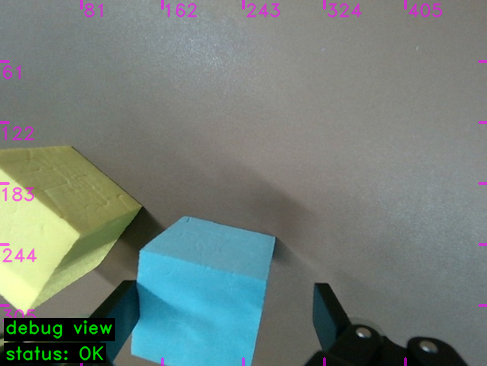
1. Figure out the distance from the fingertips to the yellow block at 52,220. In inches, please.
3.8 in
